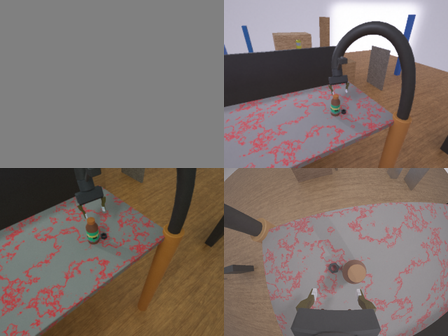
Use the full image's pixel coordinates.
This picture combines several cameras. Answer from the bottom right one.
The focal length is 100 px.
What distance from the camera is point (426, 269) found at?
0.263m

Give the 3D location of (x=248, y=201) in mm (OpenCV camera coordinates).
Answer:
(-1856, -1074, 1491)

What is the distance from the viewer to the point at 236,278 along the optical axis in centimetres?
129.8

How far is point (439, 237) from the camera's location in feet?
0.888

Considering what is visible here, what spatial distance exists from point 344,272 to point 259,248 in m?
1.650

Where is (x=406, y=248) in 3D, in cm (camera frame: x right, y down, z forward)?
(21.9, -1.0, 27.6)

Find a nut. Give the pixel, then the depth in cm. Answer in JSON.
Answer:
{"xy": [330, 267], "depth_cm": 27.0}

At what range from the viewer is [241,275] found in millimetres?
1298

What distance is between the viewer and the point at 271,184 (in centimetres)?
148.8

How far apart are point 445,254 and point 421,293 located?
207 millimetres

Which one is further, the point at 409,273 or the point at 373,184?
the point at 373,184

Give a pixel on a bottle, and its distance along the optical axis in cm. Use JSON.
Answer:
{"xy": [354, 271], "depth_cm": 16.7}

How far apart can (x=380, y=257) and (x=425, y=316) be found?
1.040ft

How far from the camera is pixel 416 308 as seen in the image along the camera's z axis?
0.813 ft

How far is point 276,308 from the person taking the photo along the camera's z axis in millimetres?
277

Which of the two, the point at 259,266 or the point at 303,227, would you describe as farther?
the point at 259,266

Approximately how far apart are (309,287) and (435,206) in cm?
60.2

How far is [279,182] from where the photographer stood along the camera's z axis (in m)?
1.473
